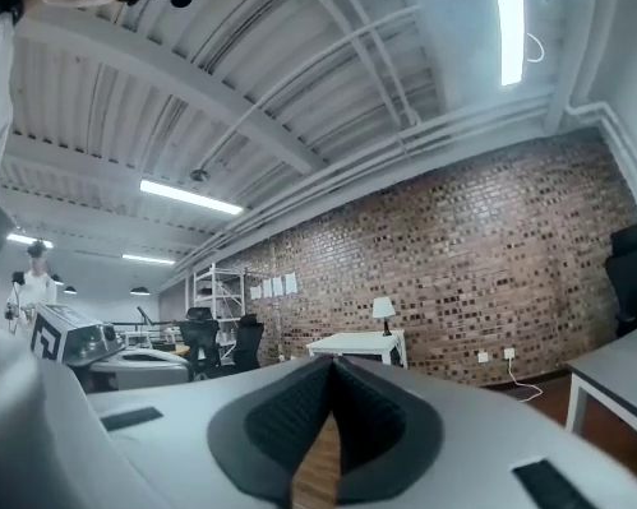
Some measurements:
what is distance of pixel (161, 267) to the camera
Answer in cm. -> Around 485.9 cm
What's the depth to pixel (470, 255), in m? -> Around 1.487 m
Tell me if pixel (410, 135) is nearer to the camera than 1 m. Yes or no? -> No
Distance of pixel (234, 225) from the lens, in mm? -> Around 2997 mm
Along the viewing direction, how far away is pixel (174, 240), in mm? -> Around 3480 mm
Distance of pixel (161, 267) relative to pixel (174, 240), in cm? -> Around 227.1 cm
